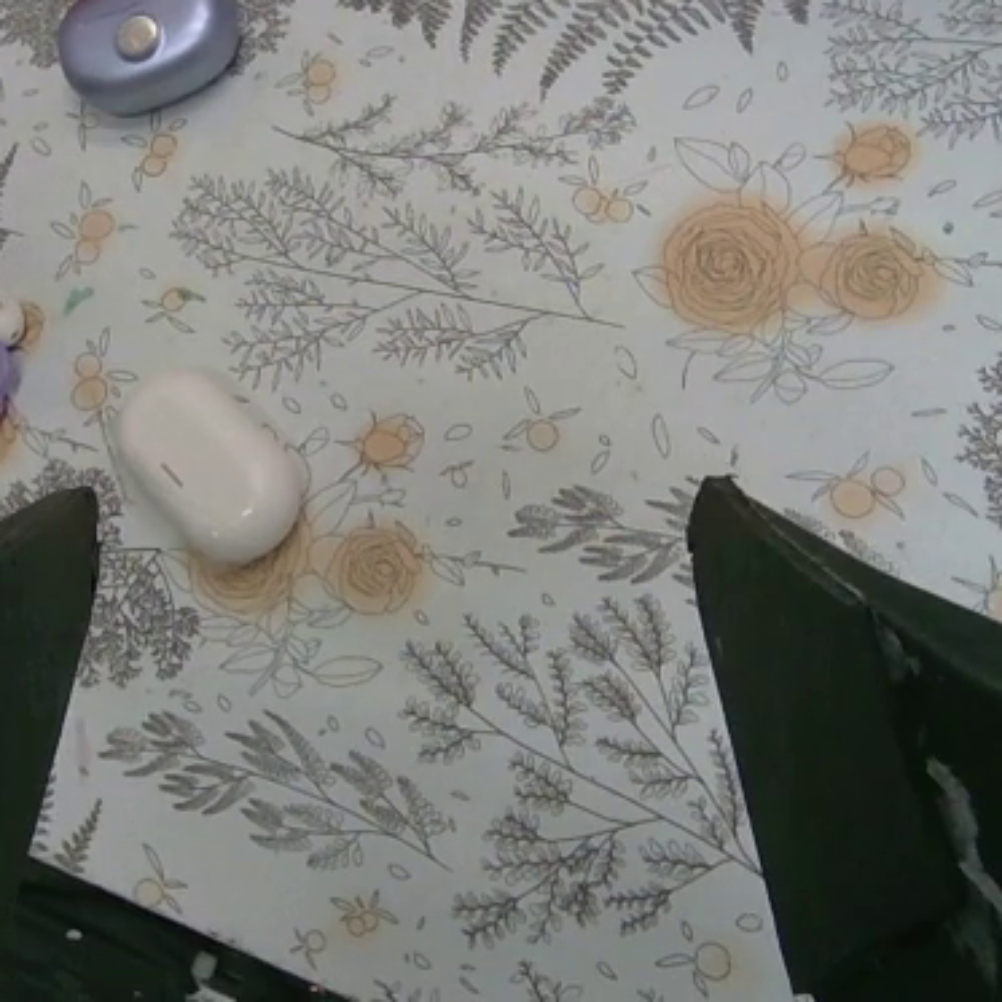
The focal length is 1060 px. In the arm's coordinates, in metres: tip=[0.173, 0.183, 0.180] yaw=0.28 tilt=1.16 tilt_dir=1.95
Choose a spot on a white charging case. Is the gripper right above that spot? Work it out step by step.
White charging case: pixel (192, 447)
Spot straight below the gripper: (526, 601)
Error right in the picture ≈ -0.096 m
Error up in the picture ≈ 0.045 m
Picture right, in the arm's axes = (cos(yaw), sin(yaw)) = (cos(0.28), sin(0.28)) = (0.961, 0.276)
Picture up, in the arm's axes = (-sin(yaw), cos(yaw)) = (-0.276, 0.961)
Move = error right × picture right + error up × picture up = -0.096 × (0.961, 0.276) + 0.045 × (-0.276, 0.961) = (-0.105, 0.017) m
New position = tip + move = (0.173, 0.183) + (-0.105, 0.017) = (0.068, 0.200) m
Distance to move = √((-0.105)² + 0.017²) = 0.106 m
Lined up (within 0.02 m)? 0.106 ≥ 0.02, so no
